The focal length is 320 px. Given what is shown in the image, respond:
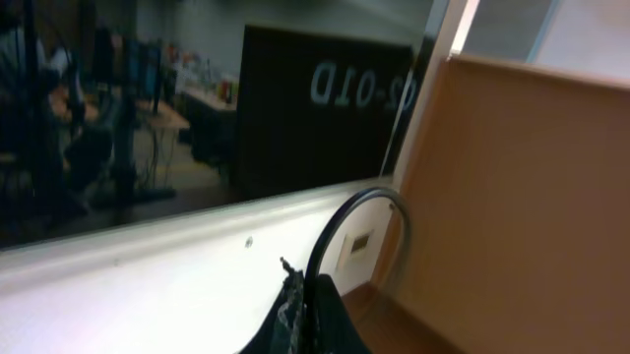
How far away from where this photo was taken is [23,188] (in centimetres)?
40.5

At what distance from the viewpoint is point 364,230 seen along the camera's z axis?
3.203 ft

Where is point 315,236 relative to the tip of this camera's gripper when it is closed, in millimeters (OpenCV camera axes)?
(1, 115, 717)

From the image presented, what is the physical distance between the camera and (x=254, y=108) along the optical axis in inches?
23.31

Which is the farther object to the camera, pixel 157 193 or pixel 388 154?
pixel 388 154

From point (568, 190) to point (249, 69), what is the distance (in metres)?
0.752

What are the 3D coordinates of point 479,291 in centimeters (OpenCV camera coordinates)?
(47.1, 32.7, 91.0)

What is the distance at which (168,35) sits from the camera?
0.443 meters

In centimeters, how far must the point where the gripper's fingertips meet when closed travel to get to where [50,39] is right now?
44.6

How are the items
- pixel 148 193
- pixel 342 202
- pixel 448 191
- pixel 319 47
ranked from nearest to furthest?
pixel 148 193
pixel 319 47
pixel 342 202
pixel 448 191

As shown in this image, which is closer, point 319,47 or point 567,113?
point 319,47

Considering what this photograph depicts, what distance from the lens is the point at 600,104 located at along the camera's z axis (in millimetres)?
669

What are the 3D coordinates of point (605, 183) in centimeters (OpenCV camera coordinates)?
(62.6, 1.2, 68.2)

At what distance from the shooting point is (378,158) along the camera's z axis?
97.6 cm

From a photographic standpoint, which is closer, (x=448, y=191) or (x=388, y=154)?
(x=448, y=191)

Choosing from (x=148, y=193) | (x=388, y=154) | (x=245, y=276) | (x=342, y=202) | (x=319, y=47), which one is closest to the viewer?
(x=148, y=193)

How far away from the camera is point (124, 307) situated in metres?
0.512

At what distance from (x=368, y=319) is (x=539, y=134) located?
0.708m

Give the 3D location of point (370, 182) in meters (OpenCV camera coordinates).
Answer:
(0.169, 0.014, 0.982)

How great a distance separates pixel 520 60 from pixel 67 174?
6.374 ft

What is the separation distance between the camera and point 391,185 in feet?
3.452

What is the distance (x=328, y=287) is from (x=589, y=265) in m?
0.909

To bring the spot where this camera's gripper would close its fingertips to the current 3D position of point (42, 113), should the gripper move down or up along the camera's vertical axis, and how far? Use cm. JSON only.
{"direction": "up", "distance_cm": 11.2}

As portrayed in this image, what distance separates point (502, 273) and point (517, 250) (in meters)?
0.082

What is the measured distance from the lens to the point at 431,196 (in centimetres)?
97.8

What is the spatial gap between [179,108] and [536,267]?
89.3cm

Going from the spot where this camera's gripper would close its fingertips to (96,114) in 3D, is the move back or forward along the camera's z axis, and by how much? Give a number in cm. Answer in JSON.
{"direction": "forward", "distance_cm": 32.9}
